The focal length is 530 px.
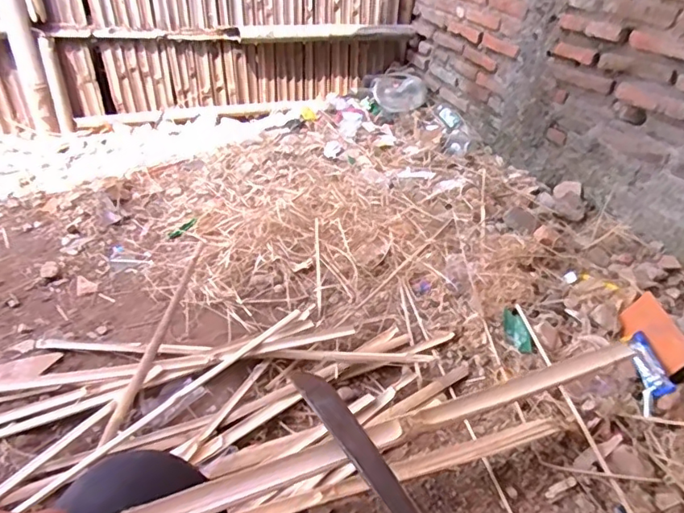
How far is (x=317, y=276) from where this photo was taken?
4.471 feet

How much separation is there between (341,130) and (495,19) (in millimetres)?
670

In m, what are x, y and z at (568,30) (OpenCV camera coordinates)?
(0.687, -0.687, 1.605)

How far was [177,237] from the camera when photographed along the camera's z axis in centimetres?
149.5

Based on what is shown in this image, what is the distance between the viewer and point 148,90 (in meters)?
2.017

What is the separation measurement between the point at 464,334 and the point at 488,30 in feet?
4.041

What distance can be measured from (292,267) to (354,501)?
0.630 m

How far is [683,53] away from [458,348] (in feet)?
3.147

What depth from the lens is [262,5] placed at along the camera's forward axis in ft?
6.671

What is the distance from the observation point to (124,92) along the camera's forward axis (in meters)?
1.973

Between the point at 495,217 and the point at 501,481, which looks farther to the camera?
the point at 495,217

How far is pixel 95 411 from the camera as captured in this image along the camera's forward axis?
1013mm

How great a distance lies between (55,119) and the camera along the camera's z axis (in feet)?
6.278

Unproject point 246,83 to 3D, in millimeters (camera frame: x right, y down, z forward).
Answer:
(-381, -696, 2140)

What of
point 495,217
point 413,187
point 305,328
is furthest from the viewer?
point 413,187

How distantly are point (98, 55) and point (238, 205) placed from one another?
0.899m

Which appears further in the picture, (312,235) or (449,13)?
(449,13)

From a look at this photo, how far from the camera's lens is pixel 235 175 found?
1.786 meters

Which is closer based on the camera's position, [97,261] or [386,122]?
[97,261]

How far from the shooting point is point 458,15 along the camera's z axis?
6.700ft

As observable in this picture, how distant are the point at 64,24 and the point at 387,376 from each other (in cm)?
163.2

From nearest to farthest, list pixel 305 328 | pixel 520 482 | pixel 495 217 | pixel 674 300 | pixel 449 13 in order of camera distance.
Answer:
pixel 520 482 < pixel 305 328 < pixel 674 300 < pixel 495 217 < pixel 449 13

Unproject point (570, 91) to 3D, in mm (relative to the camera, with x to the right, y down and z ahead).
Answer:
(713, -514, 1648)
